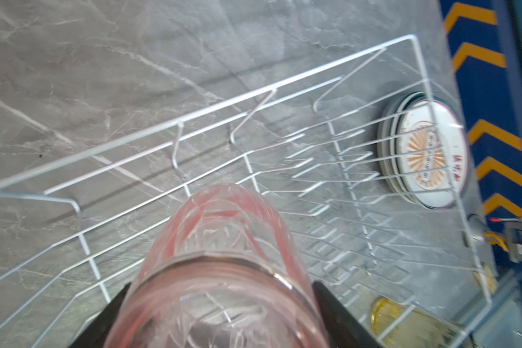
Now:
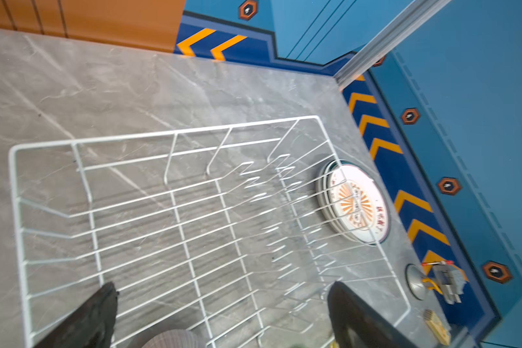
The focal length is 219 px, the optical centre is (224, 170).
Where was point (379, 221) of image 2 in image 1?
[454, 175]
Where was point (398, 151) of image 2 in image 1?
[499, 64]
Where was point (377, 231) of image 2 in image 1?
[449, 188]
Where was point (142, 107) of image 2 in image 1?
[123, 44]
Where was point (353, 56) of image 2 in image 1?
out of view
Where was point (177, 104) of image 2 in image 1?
[177, 30]
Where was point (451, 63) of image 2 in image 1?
out of view
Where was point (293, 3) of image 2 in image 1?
out of view
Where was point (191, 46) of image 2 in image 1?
out of view
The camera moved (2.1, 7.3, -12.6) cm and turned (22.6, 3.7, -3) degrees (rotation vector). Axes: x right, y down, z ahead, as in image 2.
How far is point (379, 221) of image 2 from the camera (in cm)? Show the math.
Same point in image 1: (454, 175)
Lens distortion: small
Without the rotation = (454, 175) rotated by (-22.6, -3.7, 3) degrees = (444, 276)
Disparity in x = 444 - 379 = 65 px
Pixels from centre = 444 - 224 = 220 px
Depth = (focal length * move right - pixels from centre * move ahead) / disparity = (219 * 2.1 - 220 * (-12.6)) / 65 = (459.9 - (-2772)) / 65 = 3231.9 / 65 = 49.7 cm
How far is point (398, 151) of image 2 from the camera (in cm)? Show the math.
Same point in image 1: (499, 64)
Lens distortion: small, but non-square pixels can throw off triangulation
Depth by eye ≈ 65.2 cm
